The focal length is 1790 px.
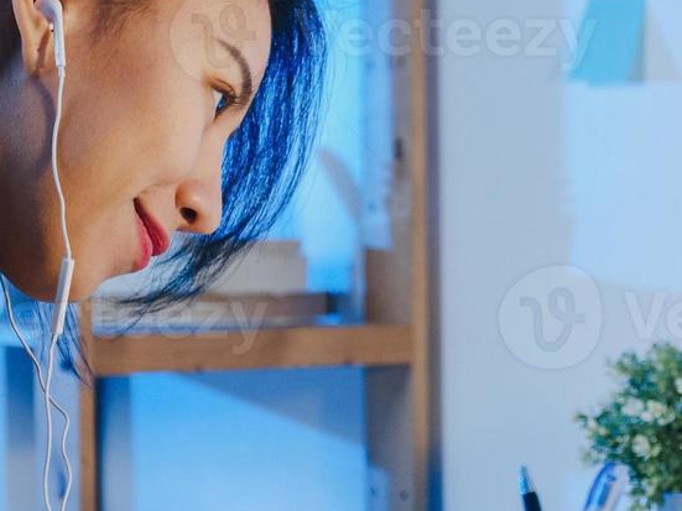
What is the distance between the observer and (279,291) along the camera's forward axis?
180 centimetres

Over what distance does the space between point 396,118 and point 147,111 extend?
92 centimetres

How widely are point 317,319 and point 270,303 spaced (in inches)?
3.1

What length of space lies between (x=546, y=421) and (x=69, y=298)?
82 centimetres

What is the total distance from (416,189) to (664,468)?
60 centimetres

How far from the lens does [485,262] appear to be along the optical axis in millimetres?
1795

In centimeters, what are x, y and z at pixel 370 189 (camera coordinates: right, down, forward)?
(3, -7, 188)

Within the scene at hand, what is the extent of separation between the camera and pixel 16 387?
2.04 metres

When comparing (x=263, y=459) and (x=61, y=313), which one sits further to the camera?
(x=263, y=459)

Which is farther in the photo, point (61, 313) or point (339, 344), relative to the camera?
point (339, 344)

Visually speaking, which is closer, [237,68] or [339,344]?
[237,68]

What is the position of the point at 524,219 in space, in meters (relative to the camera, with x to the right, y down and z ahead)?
(0.18, -0.04, 1.75)

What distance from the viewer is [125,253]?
100 centimetres

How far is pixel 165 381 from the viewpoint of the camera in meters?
1.98

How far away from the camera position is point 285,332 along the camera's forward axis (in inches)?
68.7

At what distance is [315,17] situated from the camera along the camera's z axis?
3.75 feet

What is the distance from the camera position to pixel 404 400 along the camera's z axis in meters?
1.84

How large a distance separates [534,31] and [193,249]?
2.06ft

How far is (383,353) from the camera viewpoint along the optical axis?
1.82 metres

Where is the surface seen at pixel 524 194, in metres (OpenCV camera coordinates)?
(0.18, -0.06, 1.75)

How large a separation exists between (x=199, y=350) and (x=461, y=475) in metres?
0.31
